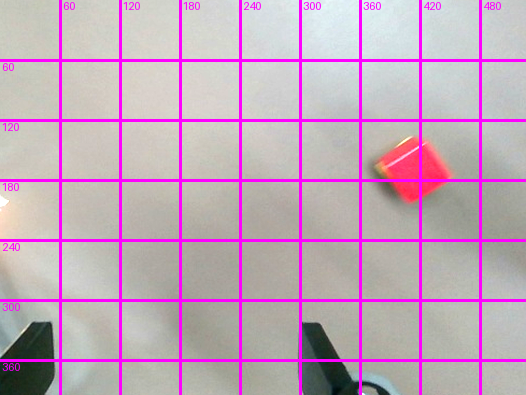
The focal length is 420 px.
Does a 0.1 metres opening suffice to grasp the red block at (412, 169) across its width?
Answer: Yes.
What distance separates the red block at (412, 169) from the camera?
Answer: Close to 0.487 metres.
